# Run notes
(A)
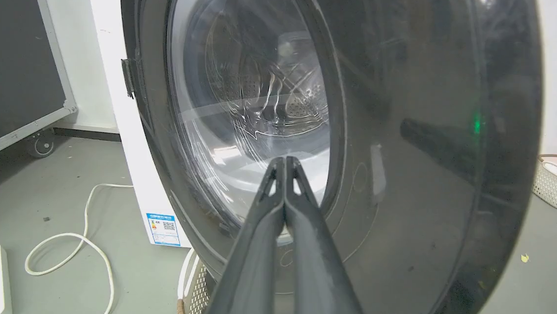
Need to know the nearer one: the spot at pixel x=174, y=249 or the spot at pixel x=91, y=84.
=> The spot at pixel x=174, y=249.
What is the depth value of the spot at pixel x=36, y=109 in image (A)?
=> Roughly 924 mm.
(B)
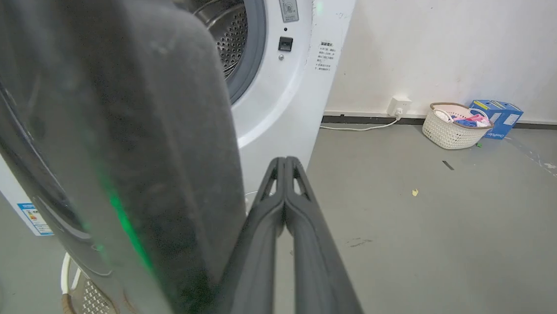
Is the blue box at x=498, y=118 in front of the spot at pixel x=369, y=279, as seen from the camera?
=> No.
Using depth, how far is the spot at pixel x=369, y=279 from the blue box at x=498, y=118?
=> Roughly 1252 mm.
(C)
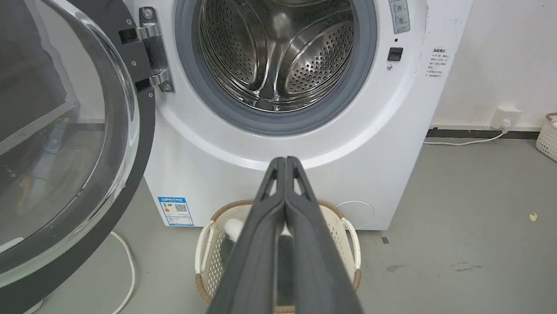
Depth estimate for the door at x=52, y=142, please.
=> Roughly 308 mm.
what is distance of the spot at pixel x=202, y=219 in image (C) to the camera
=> Roughly 641 mm.
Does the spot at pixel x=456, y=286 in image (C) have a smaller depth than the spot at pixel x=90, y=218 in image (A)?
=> Yes.
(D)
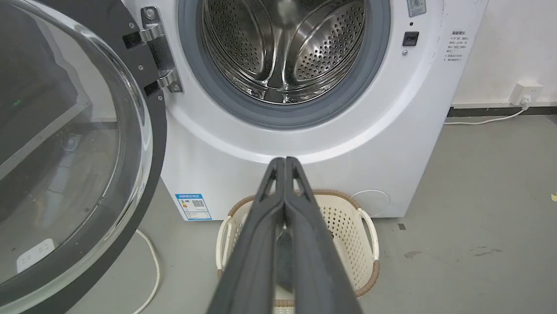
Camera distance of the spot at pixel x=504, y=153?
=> Roughly 819 mm.
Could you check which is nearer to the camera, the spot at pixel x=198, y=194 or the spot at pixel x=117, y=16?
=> The spot at pixel x=117, y=16.
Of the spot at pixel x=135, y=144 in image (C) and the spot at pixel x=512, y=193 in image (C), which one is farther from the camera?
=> The spot at pixel x=512, y=193 in image (C).
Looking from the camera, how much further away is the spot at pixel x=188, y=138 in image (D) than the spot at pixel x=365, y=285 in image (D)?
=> Roughly 107 mm.
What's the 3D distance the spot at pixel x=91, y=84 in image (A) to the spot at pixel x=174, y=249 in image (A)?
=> Roughly 840 mm.
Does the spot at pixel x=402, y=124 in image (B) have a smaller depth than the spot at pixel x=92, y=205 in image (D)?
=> No.
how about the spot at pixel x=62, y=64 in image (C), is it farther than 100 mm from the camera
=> Yes.
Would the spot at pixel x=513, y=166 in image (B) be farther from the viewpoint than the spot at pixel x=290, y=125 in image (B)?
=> Yes.
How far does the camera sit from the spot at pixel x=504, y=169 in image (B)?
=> Roughly 1064 mm.
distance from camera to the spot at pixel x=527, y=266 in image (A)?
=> Roughly 662 mm.
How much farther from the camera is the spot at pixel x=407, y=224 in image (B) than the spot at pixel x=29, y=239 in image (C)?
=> 476 mm.
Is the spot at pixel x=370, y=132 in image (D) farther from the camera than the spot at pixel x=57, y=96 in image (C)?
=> Yes.
